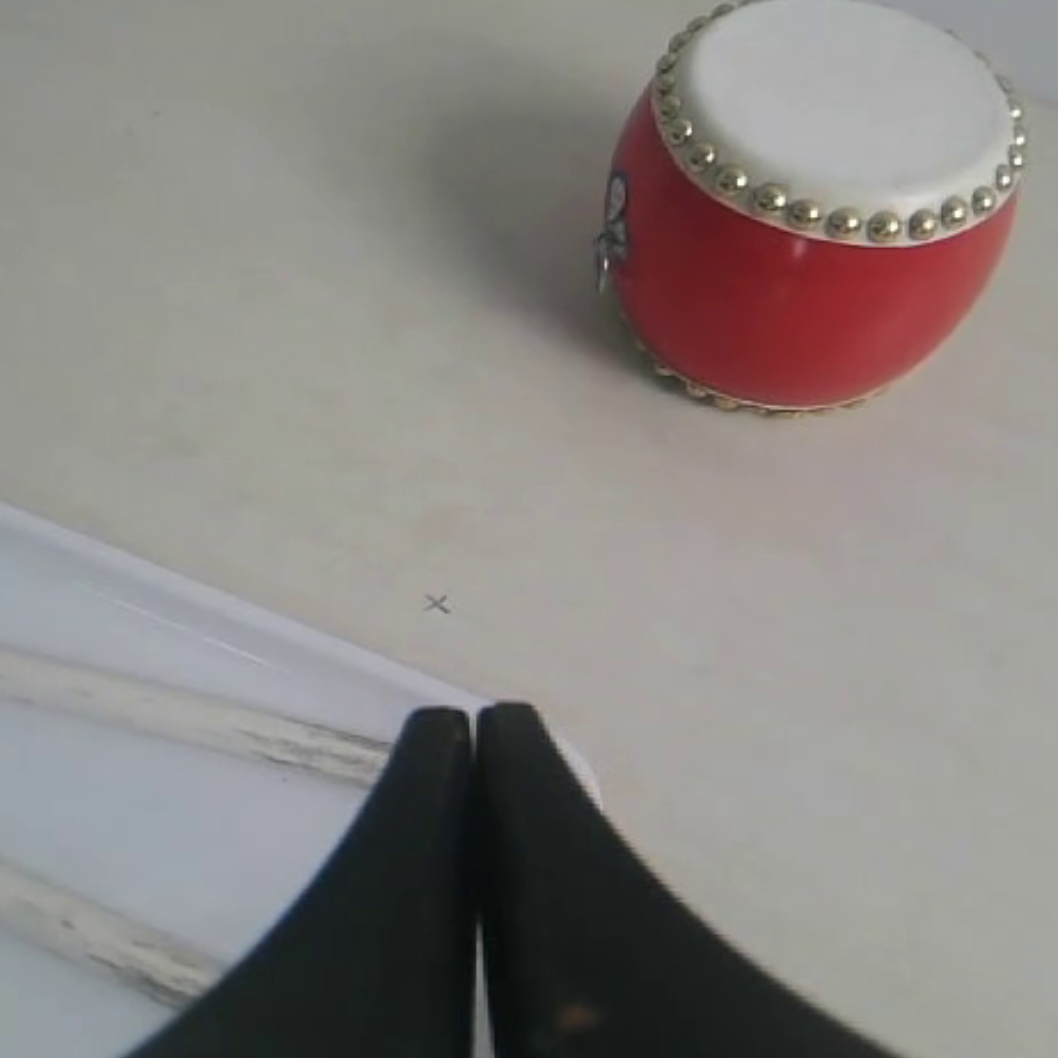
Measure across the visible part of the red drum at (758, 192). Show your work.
True span: about 13.1 cm
Endpoints: (620, 146), (993, 270)
Apparent span = sqrt((993 - 620)^2 + (270 - 146)^2) = 393 px
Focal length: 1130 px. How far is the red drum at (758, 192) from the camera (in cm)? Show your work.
Depth = focal length * true span / apparent span = 1130 * 13.1 / 393 = 37.7 cm
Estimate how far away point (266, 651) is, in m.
0.362
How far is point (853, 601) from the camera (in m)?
0.382
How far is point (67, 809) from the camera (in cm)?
33.3
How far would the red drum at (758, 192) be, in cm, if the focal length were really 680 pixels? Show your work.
Depth = focal length * true span / apparent span = 680 * 13.1 / 393 = 22.7 cm
